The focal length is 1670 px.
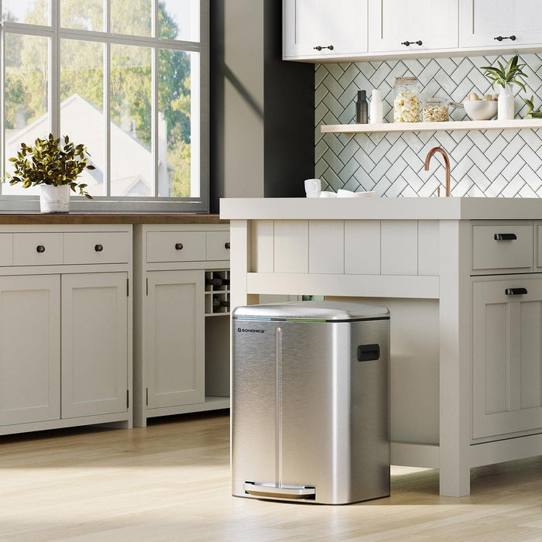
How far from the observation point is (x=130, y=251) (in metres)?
7.00

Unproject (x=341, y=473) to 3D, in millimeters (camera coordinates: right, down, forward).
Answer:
(198, 573, 4730)

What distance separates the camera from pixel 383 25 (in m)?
7.88

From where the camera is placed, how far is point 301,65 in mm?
8503

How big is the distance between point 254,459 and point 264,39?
367cm

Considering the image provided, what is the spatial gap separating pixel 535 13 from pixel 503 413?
2620 millimetres

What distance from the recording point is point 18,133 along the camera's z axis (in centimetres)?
749

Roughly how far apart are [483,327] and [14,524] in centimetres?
155

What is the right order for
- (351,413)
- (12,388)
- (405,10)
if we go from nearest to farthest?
(351,413) → (12,388) → (405,10)

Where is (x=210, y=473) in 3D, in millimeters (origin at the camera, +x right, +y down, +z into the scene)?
(-198, 668, 5510)

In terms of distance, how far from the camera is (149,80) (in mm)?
8272

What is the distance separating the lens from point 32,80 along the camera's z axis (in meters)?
7.59

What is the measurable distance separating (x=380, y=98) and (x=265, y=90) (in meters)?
0.57

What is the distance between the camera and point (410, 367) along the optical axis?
203 inches

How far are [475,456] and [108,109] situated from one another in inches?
139

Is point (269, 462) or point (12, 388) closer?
point (269, 462)

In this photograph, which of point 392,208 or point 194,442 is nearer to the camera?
point 392,208

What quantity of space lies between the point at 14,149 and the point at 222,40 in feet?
4.75

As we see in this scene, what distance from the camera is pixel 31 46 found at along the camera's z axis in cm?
758

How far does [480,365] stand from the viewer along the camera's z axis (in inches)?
198

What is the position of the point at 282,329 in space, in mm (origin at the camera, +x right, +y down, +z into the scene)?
(32, 168, 4795)

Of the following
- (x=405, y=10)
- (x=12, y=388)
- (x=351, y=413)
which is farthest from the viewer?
(x=405, y=10)

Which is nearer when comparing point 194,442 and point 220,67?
point 194,442
